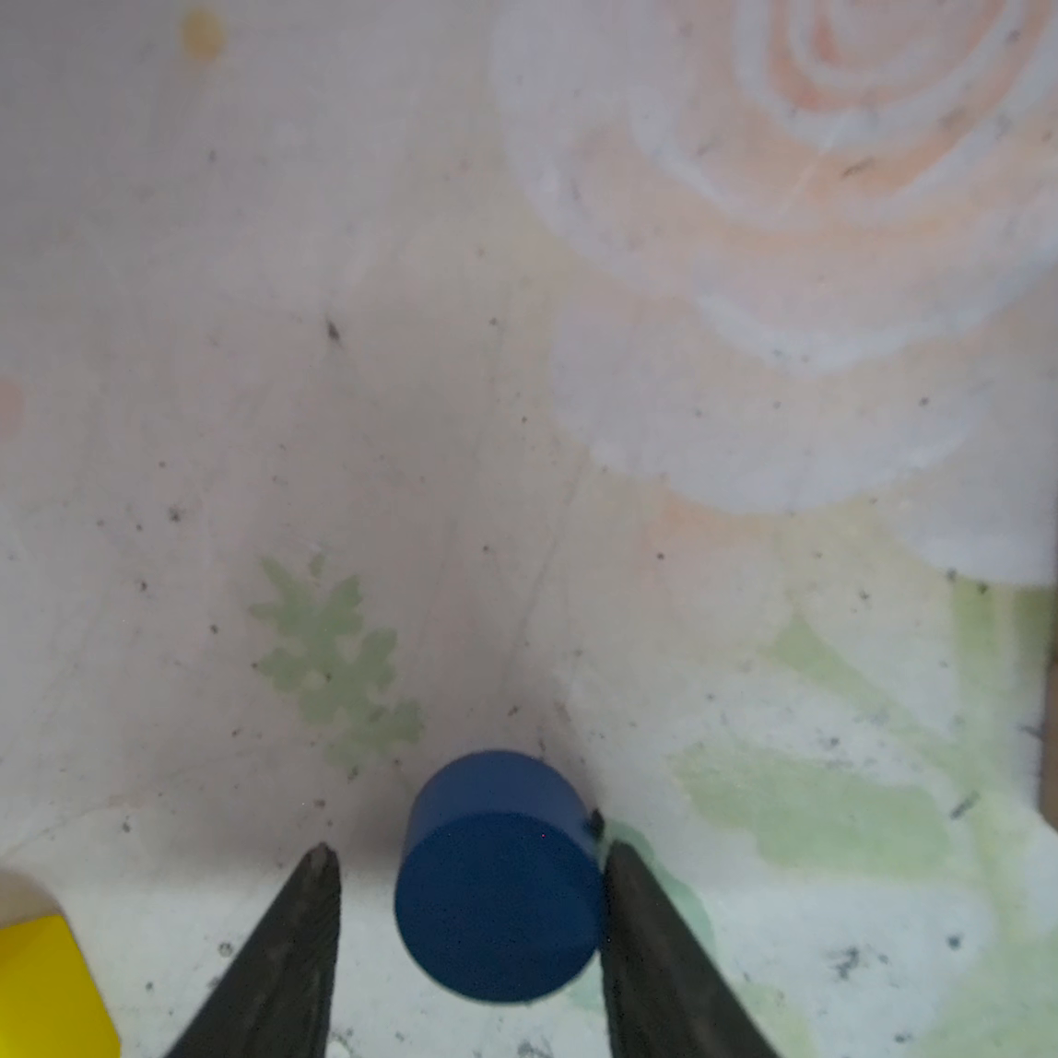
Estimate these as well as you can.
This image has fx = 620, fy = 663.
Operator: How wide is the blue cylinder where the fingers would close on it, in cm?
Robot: 2.8 centimeters.
